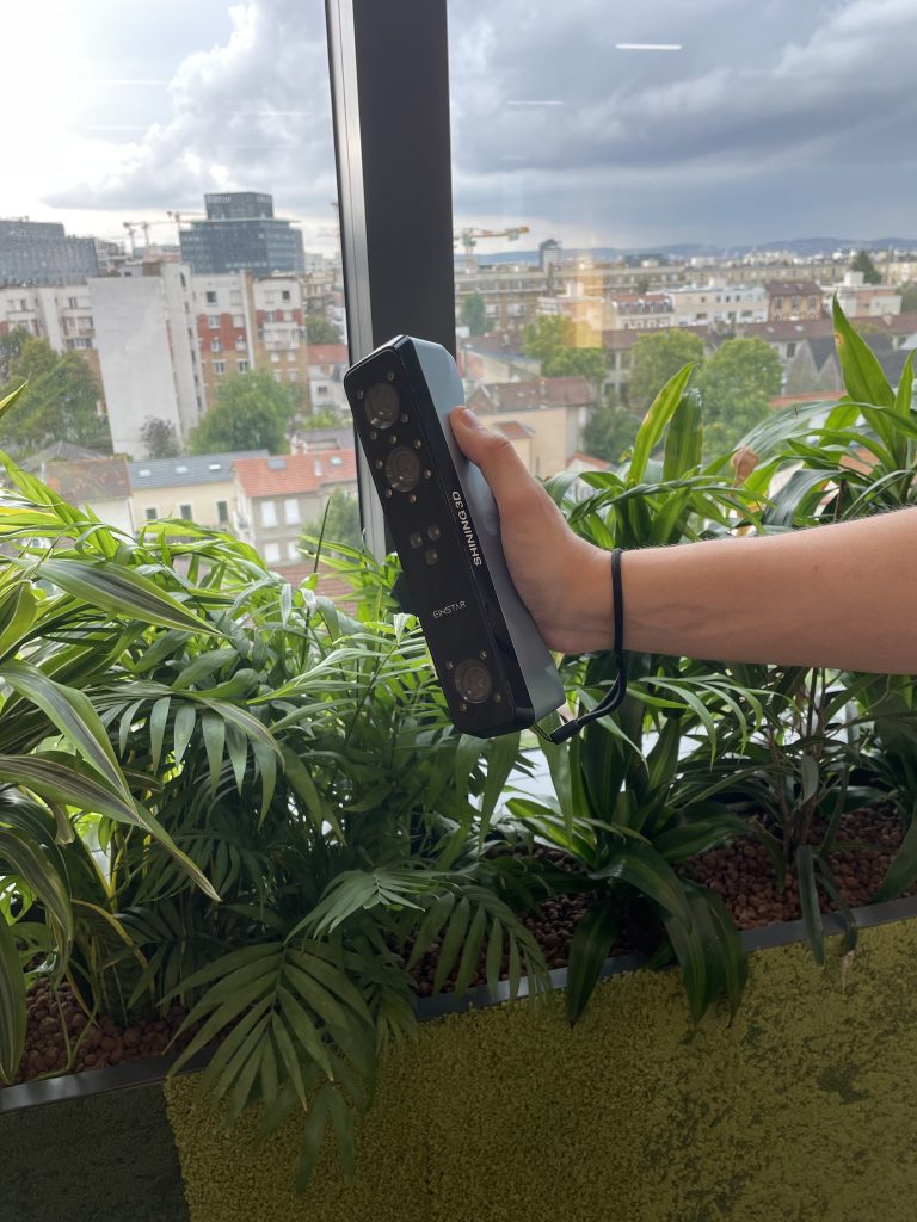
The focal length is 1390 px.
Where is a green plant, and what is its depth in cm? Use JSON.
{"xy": [647, 727], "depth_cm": 125.6}
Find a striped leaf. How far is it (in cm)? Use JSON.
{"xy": [116, 591], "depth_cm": 97.1}
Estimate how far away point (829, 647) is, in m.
0.997
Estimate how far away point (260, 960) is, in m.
1.065
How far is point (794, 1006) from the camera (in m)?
1.187
